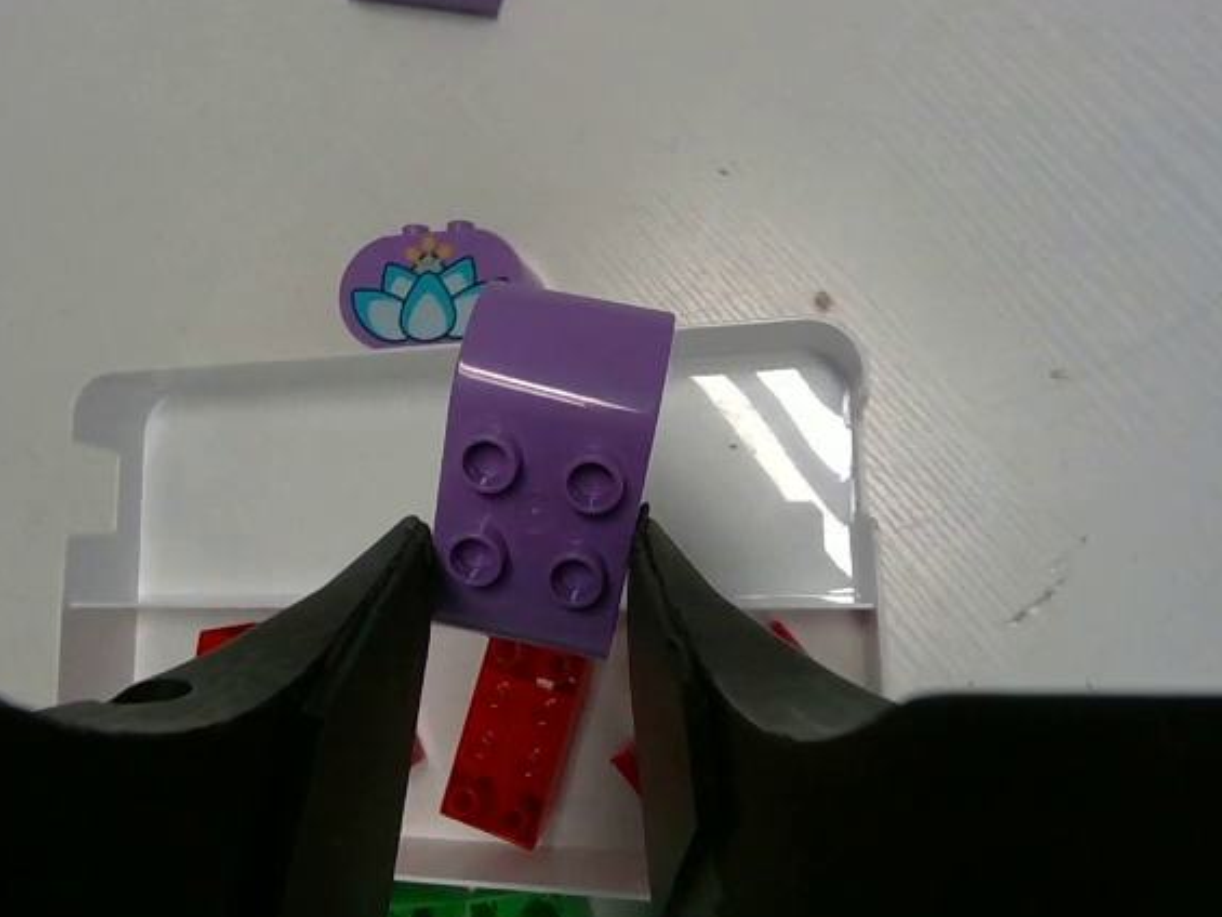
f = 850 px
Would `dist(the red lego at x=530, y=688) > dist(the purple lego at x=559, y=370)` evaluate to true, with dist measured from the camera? Yes
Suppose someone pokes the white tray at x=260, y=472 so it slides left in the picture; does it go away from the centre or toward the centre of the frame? Away from the centre
